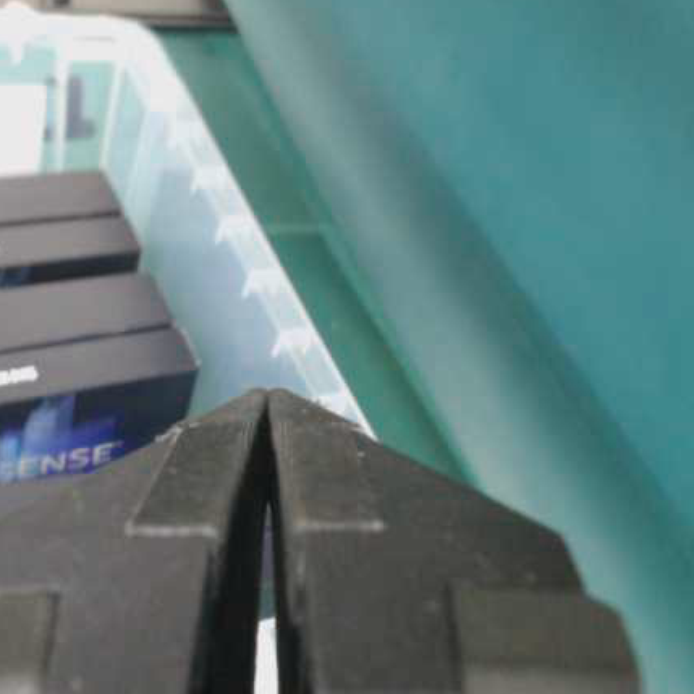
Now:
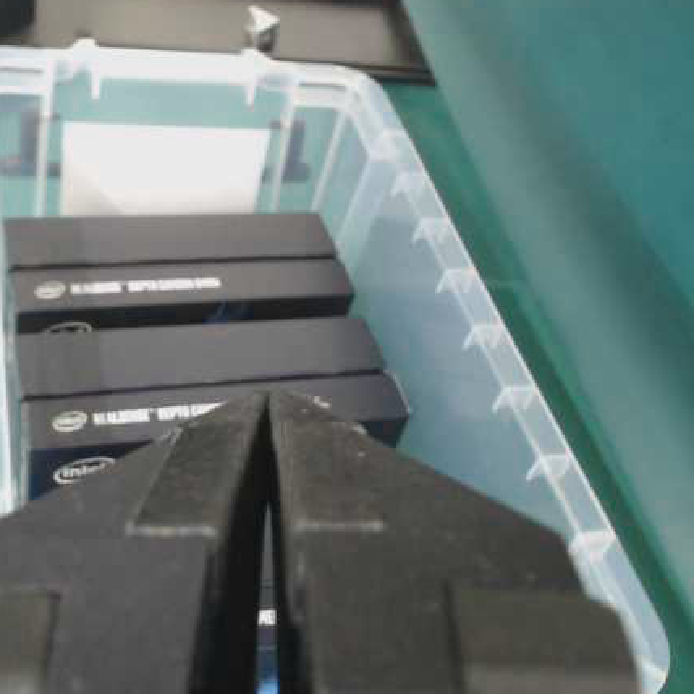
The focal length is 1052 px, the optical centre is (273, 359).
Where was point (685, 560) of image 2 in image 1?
[494, 484]
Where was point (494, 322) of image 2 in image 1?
[271, 269]
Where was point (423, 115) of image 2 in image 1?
[228, 64]
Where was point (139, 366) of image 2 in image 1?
out of view
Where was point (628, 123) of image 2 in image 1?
[419, 61]
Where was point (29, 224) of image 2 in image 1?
out of view
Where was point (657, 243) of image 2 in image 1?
[452, 178]
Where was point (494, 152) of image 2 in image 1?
[298, 98]
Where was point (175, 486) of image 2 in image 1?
on the gripper
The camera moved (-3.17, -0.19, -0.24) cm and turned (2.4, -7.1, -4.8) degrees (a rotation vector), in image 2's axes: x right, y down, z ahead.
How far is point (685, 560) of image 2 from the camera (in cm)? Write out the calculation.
Same point in image 1: (494, 484)
Lens distortion: small
With the camera's turn undone = (494, 484) rotated by (-2.4, 7.1, 4.8) degrees = (622, 558)
Shift in x = 622 − 685 = -63 px
Pixels from centre = 622 − 273 = 349 px
Depth = (focal length × move right − pixels from centre × move ahead) / shift = (1052 × (-3.17) − 349 × (-0.24)) / (-63) = (-3334.84 − (-83.76)) / (-63) = -3251.08 / (-63) = 51.6 cm
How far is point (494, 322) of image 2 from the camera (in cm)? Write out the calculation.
Same point in image 1: (271, 269)
Lens distortion: small
With the camera's turn undone = (271, 269) rotated by (-2.4, 7.1, 4.8) degrees = (407, 318)
Shift in x = 407 − 494 = -87 px
Pixels from centre = 407 − 273 = 134 px
Depth = (focal length × move right − pixels from centre × move ahead) / shift = (1052 × (-3.17) − 134 × (-0.24)) / (-87) = (-3334.84 − (-32.16)) / (-87) = -3302.68 / (-87) = 38.0 cm
